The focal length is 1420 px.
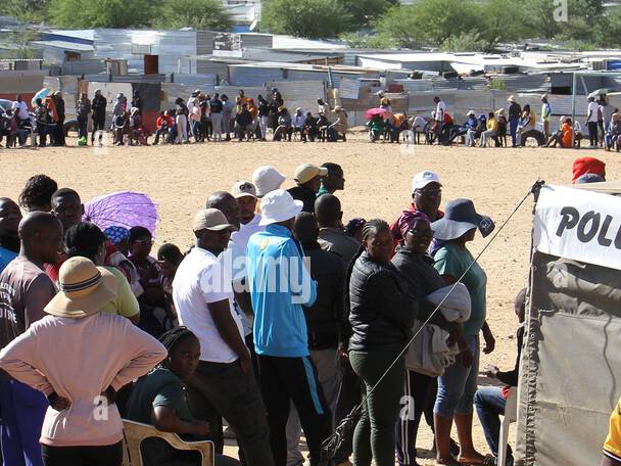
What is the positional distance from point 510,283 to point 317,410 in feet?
28.5

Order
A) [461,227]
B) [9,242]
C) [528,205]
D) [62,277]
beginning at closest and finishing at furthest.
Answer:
1. [62,277]
2. [9,242]
3. [461,227]
4. [528,205]

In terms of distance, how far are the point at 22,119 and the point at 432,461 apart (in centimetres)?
2937

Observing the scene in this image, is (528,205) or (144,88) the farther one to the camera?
(144,88)

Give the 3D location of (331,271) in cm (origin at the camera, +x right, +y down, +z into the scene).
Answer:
(13, 24, 891)

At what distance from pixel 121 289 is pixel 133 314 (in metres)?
0.13

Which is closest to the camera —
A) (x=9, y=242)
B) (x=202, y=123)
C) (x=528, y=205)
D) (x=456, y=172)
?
(x=9, y=242)

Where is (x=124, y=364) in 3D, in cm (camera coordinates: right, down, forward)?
(-85, 60, 640)

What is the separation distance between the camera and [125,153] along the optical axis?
36.5 metres

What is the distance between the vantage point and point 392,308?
28.0 feet

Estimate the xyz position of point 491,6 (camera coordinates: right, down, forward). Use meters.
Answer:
(10.12, -12.62, 80.86)

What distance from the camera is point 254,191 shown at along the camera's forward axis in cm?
1038

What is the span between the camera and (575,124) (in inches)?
1697

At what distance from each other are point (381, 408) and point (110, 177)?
71.2 ft

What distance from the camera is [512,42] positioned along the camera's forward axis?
79254 mm

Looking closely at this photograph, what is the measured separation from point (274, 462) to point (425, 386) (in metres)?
1.42

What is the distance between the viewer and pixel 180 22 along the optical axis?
79687mm

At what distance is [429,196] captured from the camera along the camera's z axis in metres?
9.54

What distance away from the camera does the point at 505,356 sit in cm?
1301

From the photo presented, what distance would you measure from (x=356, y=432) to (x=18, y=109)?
30433 millimetres

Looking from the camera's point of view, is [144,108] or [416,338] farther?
[144,108]

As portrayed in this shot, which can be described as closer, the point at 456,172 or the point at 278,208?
the point at 278,208

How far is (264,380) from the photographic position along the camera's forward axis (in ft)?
28.3
